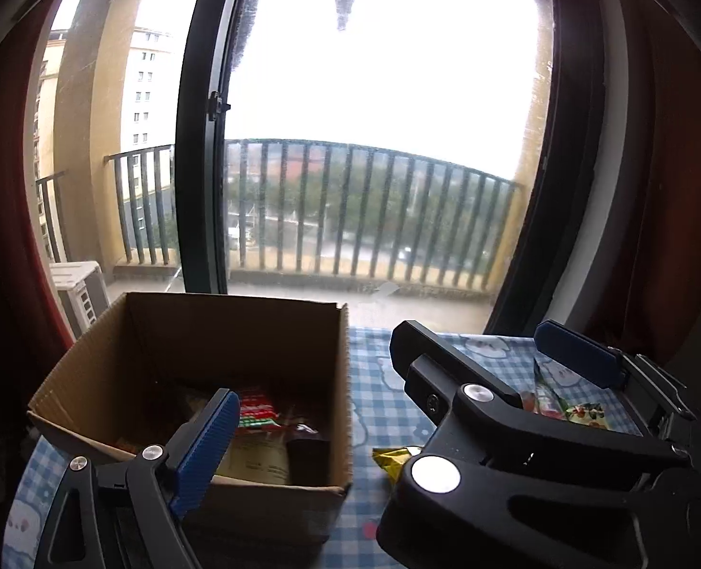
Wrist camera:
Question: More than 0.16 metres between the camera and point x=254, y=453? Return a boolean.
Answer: True

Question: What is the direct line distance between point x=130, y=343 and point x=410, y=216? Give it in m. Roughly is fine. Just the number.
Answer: 0.59

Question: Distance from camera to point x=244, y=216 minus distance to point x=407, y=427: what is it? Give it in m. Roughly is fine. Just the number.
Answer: 0.29

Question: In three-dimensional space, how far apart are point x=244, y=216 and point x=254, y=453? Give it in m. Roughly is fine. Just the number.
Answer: 0.53

